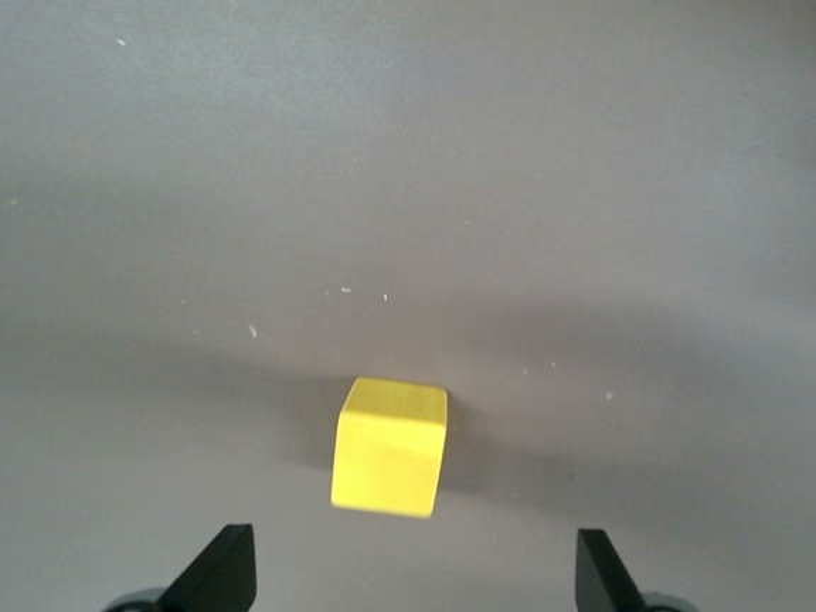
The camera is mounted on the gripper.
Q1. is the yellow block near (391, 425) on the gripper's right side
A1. nope

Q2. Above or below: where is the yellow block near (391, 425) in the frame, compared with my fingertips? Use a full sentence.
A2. In the frame, the yellow block near (391, 425) is above the fingertips.

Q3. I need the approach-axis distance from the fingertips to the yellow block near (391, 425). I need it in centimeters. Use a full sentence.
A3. The approach-axis offset between the TCP and the yellow block near (391, 425) is 8.7 centimeters.

